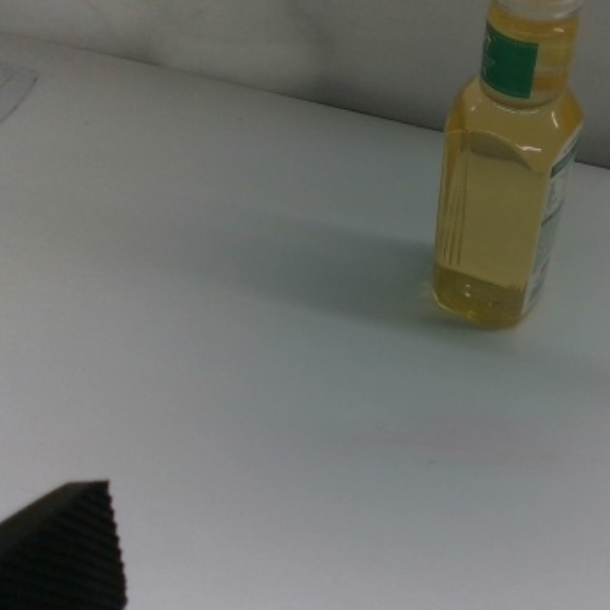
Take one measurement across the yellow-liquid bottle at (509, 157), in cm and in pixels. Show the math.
Actual size ≈ 5.9 cm
Endpoints: (447, 143), (567, 171)
Size in pixels = √((567 − 447)² + (171 − 143)²) = 123 px
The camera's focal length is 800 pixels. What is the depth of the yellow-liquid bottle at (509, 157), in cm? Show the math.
Distance = focal length × actual size ÷ size in pixels = 800 × 5.9 ÷ 123 = 38.4 cm
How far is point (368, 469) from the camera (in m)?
0.39
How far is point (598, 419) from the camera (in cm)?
41.8
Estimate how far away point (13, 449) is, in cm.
37.8
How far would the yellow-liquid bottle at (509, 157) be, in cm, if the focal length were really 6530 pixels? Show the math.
Distance = focal length × actual size ÷ size in pixels = 6530 × 5.9 ÷ 123 = 313.2 cm
